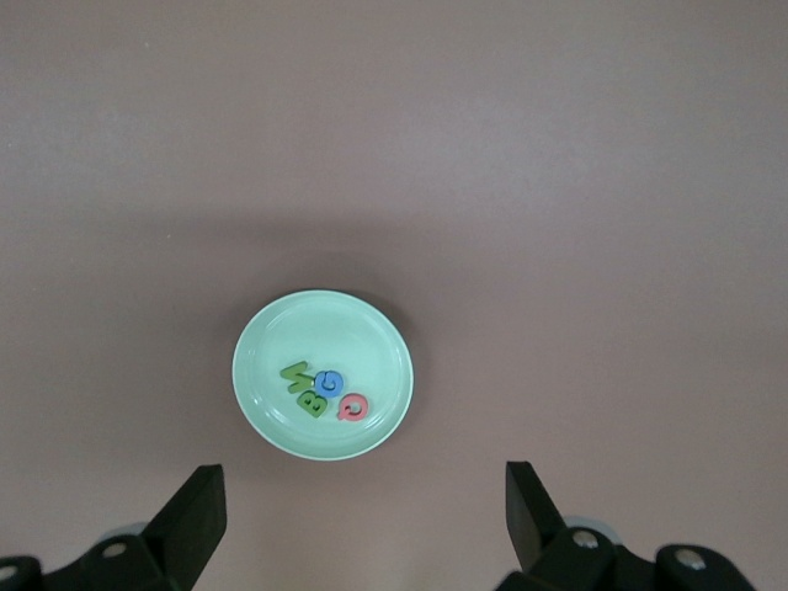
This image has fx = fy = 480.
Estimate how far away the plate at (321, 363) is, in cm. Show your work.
Real size ≈ 19.7 cm
Opposite edges: (233, 375), (413, 375)
Size in the image = 413 − 233 = 180 px
Distance from the camera = focal length × real size / size in the image = 480 × 19.7 / 180 = 52.5 cm
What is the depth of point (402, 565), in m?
0.601
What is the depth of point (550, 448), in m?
0.557
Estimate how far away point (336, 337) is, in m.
0.532
